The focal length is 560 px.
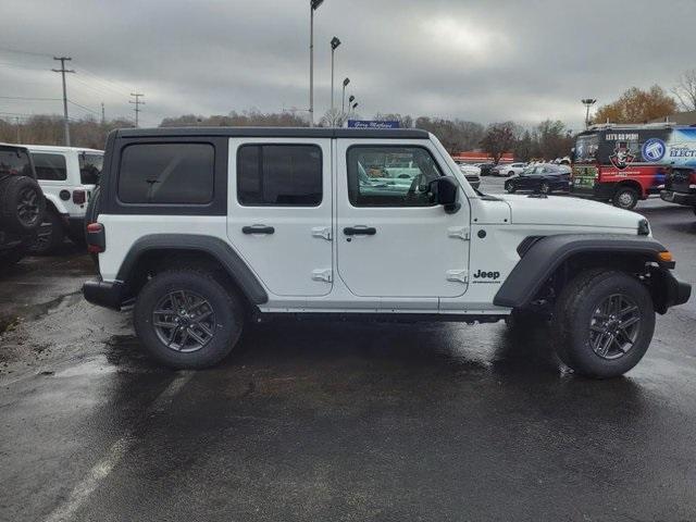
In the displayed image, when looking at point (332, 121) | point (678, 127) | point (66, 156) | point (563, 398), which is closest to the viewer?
point (563, 398)

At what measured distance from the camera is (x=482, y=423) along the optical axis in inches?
149

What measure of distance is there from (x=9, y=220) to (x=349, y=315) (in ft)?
18.8

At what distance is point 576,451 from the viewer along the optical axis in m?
3.43

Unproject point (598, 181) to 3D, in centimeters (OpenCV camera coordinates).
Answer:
(831, -265, 1855)

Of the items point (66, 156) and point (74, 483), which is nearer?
point (74, 483)

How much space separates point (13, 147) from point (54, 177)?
1.67 metres

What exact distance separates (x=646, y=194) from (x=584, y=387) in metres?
16.5

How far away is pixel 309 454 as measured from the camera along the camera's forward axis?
3.40m

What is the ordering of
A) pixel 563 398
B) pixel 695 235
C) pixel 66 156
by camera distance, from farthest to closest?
pixel 695 235, pixel 66 156, pixel 563 398

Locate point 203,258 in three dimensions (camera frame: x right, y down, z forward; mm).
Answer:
(-1207, -23, 4688)

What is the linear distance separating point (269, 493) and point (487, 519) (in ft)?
3.73

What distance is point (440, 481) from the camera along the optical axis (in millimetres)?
3102

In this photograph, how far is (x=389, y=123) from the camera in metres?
12.3

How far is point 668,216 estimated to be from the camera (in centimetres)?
1748

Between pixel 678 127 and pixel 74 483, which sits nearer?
pixel 74 483

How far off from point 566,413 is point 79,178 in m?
9.46

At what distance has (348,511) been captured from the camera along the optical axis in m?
2.84

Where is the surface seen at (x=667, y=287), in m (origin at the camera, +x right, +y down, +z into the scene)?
(2.58, 0.22, 4.52)

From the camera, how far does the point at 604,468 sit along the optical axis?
3.25m

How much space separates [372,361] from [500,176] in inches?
2472

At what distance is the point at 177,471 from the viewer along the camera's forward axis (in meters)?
3.21

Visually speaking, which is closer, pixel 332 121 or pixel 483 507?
pixel 483 507
